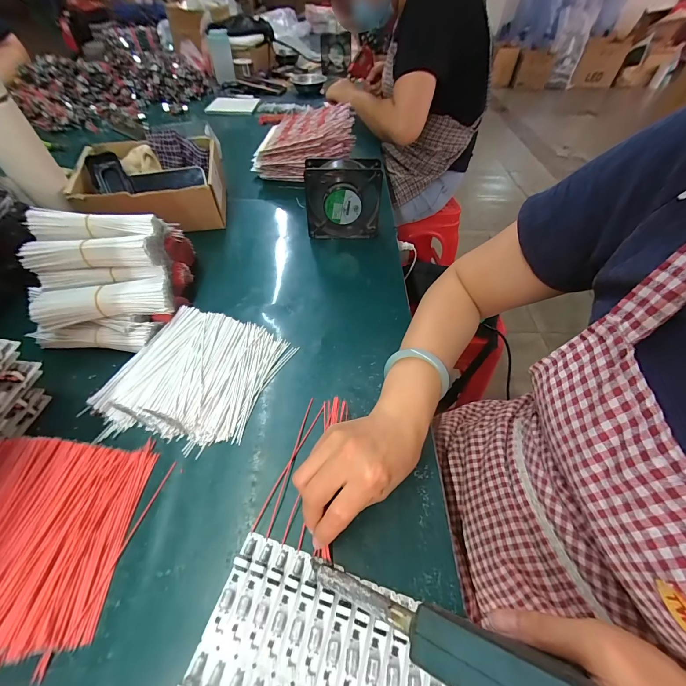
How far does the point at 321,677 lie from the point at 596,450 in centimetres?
25.0

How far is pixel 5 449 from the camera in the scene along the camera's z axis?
11.85 inches

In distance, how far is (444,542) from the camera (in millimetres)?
278

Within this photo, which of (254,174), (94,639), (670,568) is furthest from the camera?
(254,174)

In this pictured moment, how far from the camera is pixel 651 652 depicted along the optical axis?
0.174 m

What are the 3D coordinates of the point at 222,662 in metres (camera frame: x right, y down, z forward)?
(-0.088, 0.232, 0.229)

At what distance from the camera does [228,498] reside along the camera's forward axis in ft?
0.992

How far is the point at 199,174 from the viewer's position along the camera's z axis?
1.907ft

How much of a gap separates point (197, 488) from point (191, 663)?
0.125m

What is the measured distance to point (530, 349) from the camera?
1246mm

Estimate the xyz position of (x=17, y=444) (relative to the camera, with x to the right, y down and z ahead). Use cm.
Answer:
(-31.4, 9.8, 30.4)

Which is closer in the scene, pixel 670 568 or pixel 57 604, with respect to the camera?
pixel 670 568

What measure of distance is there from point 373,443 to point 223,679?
19.3cm

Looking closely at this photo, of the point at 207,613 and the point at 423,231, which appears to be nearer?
the point at 207,613

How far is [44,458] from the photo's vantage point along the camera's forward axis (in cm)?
29.2

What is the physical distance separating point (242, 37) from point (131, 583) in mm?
1736

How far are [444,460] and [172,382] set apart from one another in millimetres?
355

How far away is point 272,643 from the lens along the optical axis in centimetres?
23.7

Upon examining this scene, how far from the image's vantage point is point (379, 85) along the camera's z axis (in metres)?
0.952

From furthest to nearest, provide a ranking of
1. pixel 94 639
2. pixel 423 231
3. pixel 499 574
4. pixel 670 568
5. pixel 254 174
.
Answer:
pixel 423 231 → pixel 254 174 → pixel 499 574 → pixel 94 639 → pixel 670 568

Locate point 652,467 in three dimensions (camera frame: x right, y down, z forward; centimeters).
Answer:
(17.2, 6.9, 17.5)

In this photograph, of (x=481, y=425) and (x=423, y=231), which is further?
(x=423, y=231)

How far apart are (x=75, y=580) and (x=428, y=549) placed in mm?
291
